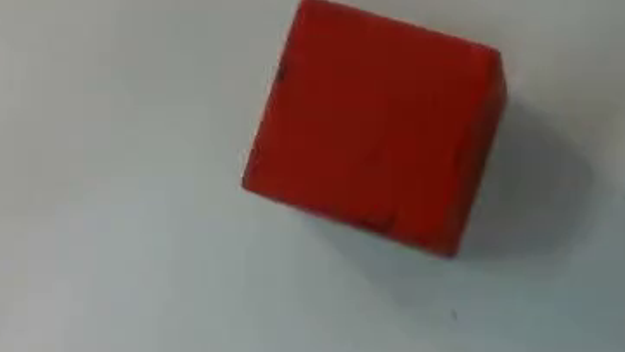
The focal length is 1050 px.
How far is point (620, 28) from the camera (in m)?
0.280
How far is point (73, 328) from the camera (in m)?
0.297
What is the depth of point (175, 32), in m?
0.298
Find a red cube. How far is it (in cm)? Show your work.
Position in the image: (381, 111)
Edge pixels: (347, 222), (411, 24)
Size in pixels = √((411 - 347)² + (222 - 24)²) = 208 px
Real size ≈ 4.6 cm
Depth = focal length × real size / size in pixels = 1050 × 4.6 / 208 = 23.2 cm
